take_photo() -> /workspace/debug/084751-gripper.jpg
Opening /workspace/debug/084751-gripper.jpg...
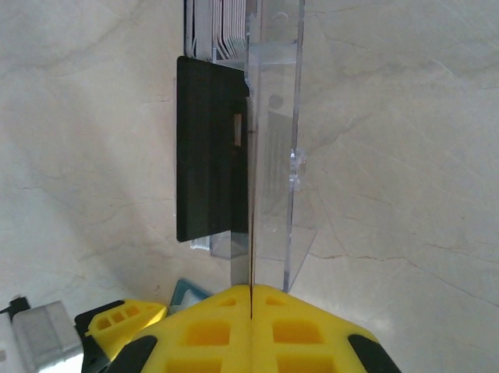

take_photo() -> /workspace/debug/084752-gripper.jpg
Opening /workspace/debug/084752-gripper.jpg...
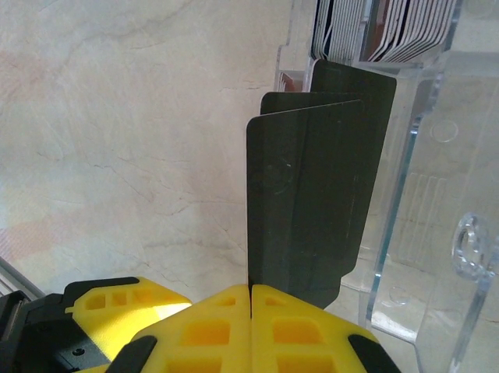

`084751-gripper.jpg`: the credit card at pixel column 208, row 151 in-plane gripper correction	0.020 metres to the left, 0.022 metres up
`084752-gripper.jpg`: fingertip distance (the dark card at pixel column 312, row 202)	0.039 metres
